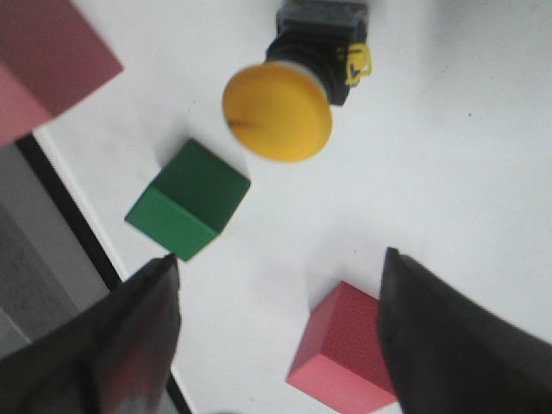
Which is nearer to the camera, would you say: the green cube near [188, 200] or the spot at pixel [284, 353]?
The green cube near [188, 200].
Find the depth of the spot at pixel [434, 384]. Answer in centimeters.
About 8.4 cm.
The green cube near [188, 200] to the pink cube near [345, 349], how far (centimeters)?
About 13.1 cm.
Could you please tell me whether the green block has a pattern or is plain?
The green block looks plain, with no visible pattern.
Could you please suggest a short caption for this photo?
Gripper above scattered blocks
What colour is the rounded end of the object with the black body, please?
The rounded end is yellow-orange.
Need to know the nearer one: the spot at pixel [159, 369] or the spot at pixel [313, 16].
The spot at pixel [159, 369].
